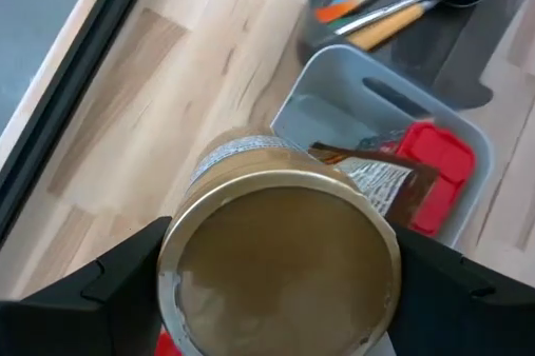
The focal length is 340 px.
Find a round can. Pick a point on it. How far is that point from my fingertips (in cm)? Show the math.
Where the fingertips would meet: pixel (266, 229), depth ≈ 11.0 cm
Round can: pixel (282, 253), depth ≈ 7.9 cm
Forward = object depth - fingertip depth = 7.9 - 11.0 = -3.1 cm
Right of the fingertips ≈ 0.1 cm
Down from the fingertips ≈ 0.0 cm
Straight-line distance = √(forward² + right² + down²) = √((-3.1)² + 0.1² + 0.0²) = 3.1 cm
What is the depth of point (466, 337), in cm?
6.0
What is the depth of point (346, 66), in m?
0.23
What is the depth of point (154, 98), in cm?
28.2
